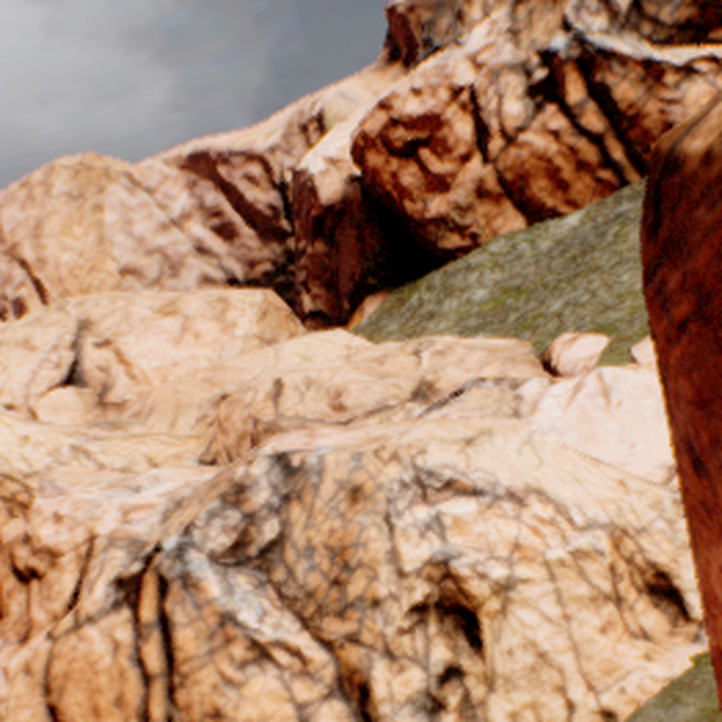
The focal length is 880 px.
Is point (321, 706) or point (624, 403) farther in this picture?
point (624, 403)

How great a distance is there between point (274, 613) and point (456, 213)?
43.1 metres

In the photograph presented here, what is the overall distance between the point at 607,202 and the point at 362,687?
139 ft

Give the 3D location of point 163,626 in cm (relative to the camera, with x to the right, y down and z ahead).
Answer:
(-378, 523, 1696)

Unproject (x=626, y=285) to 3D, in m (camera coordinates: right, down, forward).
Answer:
(11.35, -3.03, 37.19)

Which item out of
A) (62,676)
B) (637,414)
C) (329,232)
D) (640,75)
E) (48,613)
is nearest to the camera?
(62,676)

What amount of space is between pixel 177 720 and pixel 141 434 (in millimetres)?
25566

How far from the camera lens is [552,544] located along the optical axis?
53.8 ft

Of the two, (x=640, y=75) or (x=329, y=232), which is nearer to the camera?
(x=640, y=75)

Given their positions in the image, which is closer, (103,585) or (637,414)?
(103,585)

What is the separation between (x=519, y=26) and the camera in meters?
56.9

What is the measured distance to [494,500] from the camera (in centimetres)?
1679

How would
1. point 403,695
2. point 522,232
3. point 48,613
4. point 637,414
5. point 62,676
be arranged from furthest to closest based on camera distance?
point 522,232 → point 637,414 → point 48,613 → point 62,676 → point 403,695

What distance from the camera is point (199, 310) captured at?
53154mm

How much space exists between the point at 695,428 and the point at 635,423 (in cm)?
2080

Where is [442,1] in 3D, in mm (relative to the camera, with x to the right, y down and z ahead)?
(7032, -28334, 75915)

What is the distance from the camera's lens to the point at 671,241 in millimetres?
2684

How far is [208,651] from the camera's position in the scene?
637 inches

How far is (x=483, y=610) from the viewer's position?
15696 mm

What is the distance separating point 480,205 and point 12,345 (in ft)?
94.9

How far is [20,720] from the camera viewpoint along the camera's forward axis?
1839cm

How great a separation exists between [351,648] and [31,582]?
9.63 metres

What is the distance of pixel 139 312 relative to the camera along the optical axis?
2116 inches
